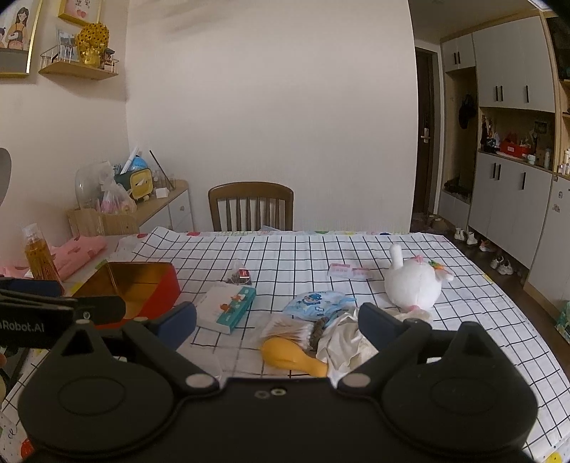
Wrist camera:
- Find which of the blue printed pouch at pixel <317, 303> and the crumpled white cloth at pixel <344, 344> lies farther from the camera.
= blue printed pouch
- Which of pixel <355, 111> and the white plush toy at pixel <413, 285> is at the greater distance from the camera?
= pixel <355, 111>
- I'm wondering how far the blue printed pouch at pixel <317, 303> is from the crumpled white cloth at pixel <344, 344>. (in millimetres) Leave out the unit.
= 135
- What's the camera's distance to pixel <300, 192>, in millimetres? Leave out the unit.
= 1394
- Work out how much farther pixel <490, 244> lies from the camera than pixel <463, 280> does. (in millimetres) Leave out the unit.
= 1519
